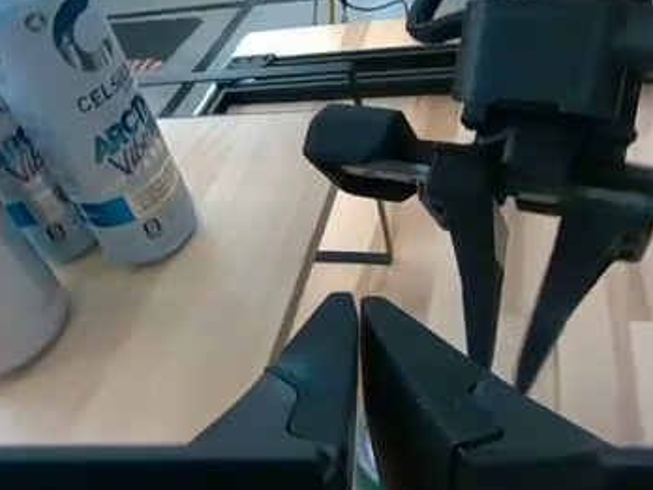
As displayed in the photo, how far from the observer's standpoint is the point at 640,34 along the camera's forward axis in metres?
0.16

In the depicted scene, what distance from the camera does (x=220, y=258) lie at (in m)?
0.32

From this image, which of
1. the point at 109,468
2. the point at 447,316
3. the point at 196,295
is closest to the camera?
the point at 109,468

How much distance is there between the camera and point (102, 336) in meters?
0.30

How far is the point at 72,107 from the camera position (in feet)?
0.84

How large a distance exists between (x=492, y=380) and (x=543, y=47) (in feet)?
0.43

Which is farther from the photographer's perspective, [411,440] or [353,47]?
[353,47]

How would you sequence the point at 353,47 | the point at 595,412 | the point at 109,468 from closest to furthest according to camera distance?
the point at 109,468
the point at 595,412
the point at 353,47

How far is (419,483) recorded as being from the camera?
0.234 ft

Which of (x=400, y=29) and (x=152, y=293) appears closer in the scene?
(x=152, y=293)

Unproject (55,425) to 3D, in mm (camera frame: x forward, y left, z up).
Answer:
(265, 119, -79)

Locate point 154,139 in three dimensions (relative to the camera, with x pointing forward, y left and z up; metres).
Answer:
(0.299, 0.086, 0.053)

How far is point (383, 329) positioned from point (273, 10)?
9.713 feet

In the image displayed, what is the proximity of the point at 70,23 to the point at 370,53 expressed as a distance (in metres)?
0.50

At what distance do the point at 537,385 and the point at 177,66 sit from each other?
2527 millimetres

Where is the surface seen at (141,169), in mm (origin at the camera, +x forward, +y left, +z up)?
(292, 91, 37)

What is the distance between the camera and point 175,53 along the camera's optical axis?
2.72 m

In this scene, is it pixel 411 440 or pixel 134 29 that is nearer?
pixel 411 440

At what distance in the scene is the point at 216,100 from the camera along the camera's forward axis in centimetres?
68.8

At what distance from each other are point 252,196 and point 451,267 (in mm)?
191

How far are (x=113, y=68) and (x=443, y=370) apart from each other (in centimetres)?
23.9

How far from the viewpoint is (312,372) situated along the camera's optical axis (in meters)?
0.07

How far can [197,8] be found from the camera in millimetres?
3022
